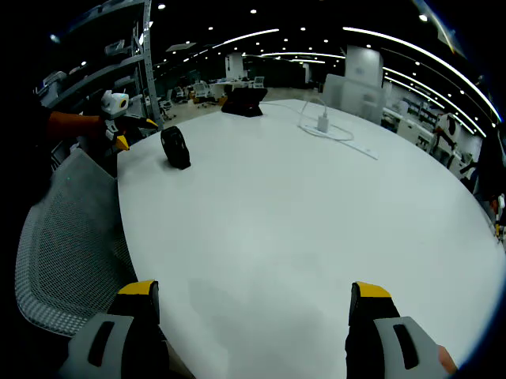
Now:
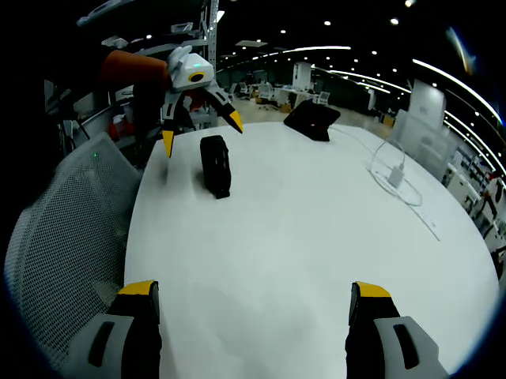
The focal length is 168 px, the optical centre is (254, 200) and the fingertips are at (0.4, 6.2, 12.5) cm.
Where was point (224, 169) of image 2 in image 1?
[183, 149]
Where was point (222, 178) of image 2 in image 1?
[183, 157]
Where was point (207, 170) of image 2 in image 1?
[170, 153]
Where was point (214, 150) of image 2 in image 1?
[173, 135]
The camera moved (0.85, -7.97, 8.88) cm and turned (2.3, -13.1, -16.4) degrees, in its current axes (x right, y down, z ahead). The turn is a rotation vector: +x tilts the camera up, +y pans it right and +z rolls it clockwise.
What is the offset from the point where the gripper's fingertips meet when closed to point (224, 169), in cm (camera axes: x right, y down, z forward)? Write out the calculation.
In image 1: (183, 149)
Lens distortion: too large to triangulate
Depth by eye ≈ 27.2 cm
Right of the camera ≈ -5.1 cm
Down from the camera ≈ -5.2 cm
Offset = (right, down, depth) − fingertips = (-5.1, -5.2, 27.2) − (0.4, 6.2, 12.5) = (-5.5, -11.4, 14.7) cm
Between the fingers? no
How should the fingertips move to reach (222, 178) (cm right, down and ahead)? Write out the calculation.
In image 1: (183, 157)
Lens distortion: too large to triangulate
Depth by eye ≈ 27.4 cm
Right of the camera ≈ -5.4 cm
Down from the camera ≈ -3.7 cm
Offset = (right, down, depth) − fingertips = (-5.4, -3.7, 27.4) − (0.4, 6.2, 12.5) = (-5.8, -9.9, 14.9) cm
Between the fingers? no
